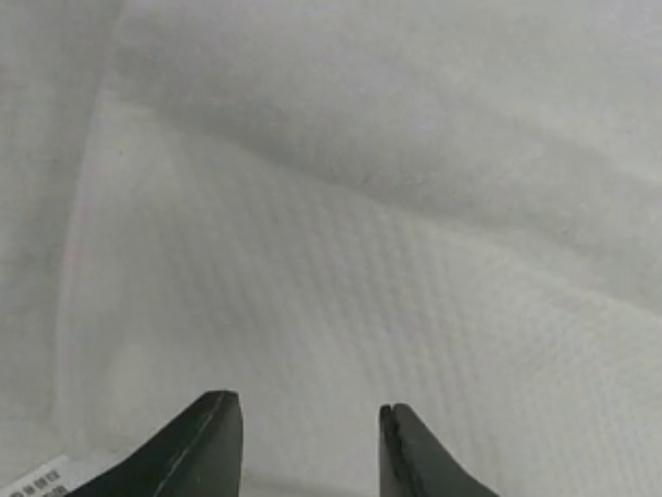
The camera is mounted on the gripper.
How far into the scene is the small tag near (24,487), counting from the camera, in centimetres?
approximately 21.0 cm
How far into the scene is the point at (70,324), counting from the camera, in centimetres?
approximately 20.0 cm
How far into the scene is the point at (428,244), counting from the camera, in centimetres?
approximately 21.5 cm
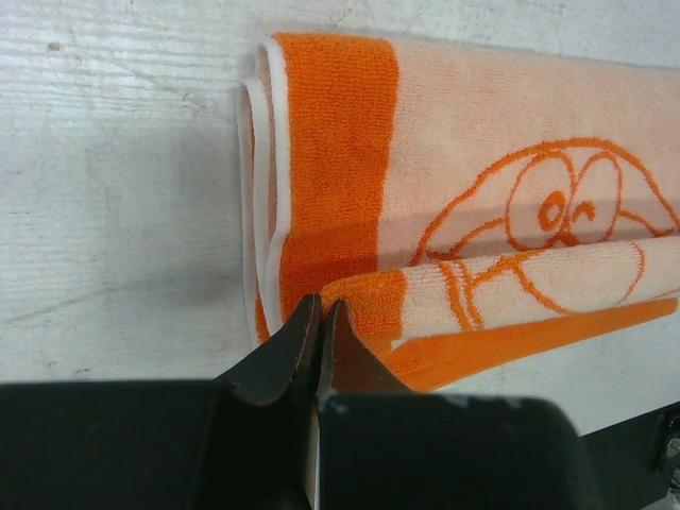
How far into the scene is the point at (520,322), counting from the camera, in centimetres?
approximately 19.0 cm
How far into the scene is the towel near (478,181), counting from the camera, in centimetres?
approximately 21.1 cm
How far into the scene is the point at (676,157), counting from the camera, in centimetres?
approximately 27.0 cm
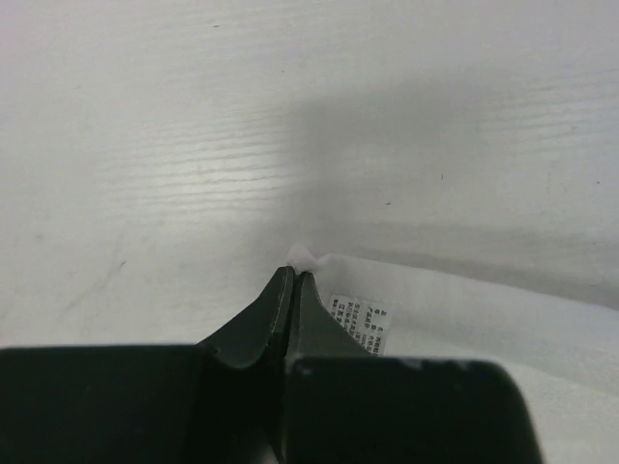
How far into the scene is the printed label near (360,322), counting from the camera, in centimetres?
approximately 18.3 cm
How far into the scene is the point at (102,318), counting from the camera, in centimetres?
approximately 18.6 cm
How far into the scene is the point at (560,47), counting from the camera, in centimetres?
approximately 16.3 cm
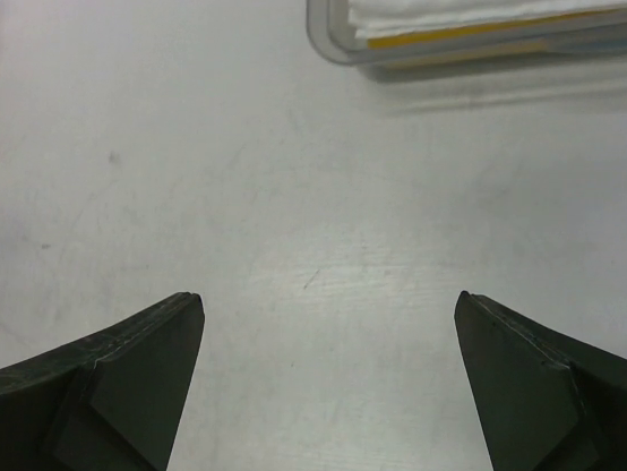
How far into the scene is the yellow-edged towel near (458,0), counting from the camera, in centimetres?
approximately 32.8 cm
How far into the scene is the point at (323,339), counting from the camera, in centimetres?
approximately 38.5 cm
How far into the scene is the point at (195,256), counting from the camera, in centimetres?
approximately 44.4 cm
